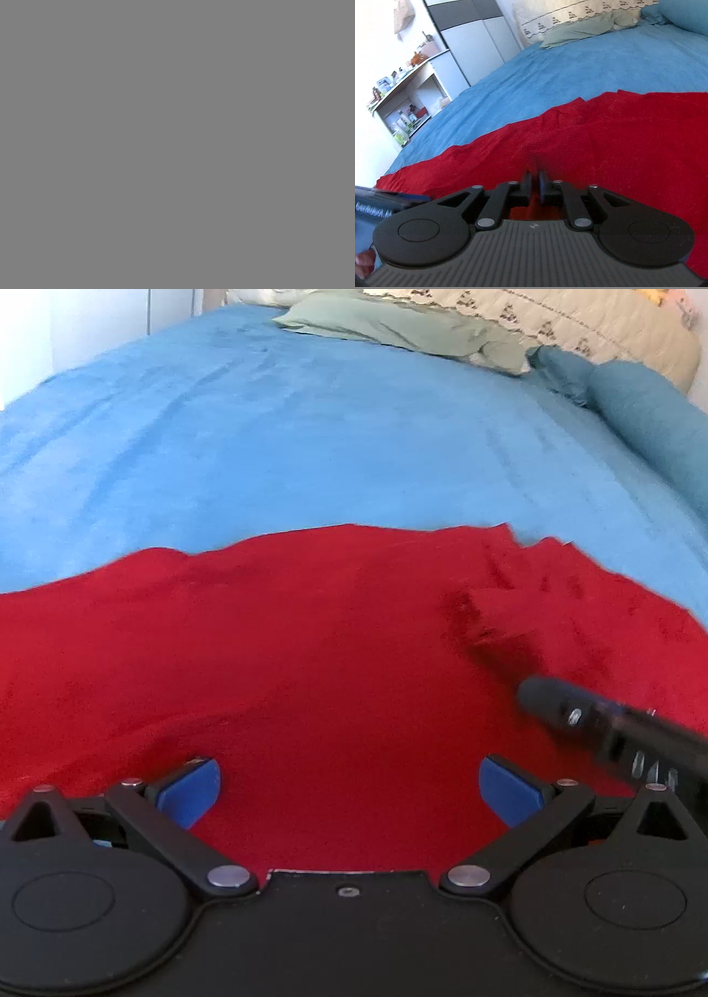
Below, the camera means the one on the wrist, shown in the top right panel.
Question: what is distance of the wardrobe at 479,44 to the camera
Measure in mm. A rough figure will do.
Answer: Approx. 1300 millimeters.

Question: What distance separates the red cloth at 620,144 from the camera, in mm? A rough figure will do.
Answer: Approx. 128 millimeters.

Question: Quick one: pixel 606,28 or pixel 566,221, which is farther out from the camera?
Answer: Pixel 606,28.

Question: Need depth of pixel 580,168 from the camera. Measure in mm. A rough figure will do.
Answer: Approx. 130 millimeters.

